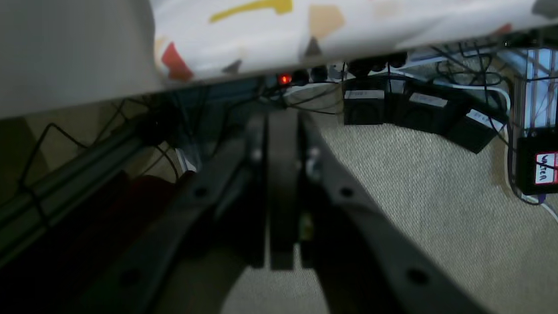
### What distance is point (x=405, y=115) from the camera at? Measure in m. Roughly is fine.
0.83m

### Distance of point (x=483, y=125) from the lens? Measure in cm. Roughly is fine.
80cm

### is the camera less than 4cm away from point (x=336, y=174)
no

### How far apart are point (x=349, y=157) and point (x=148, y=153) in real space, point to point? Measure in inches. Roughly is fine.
19in

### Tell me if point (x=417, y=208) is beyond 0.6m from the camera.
yes

